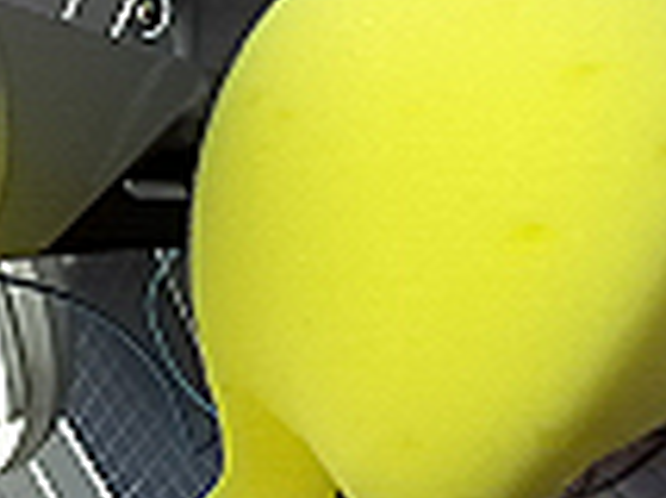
Say which is nearer to the lens: pixel 140,413 or pixel 208,28.
a. pixel 208,28
b. pixel 140,413
-> a
distance camera pixel 152,482
a. 95 cm
b. 56 cm
c. 161 cm
d. 33 cm
-> a
Need the camera-distance difference: pixel 102,482 minus pixel 3,351.
a. 44 cm
b. 91 cm
c. 187 cm
-> a
What's the camera depth reading for pixel 196,3?
a. 9 cm
b. 59 cm
c. 17 cm
d. 32 cm
-> b
Guess how far pixel 21,301 is from the lens.
a. 83 cm
b. 58 cm
-> b
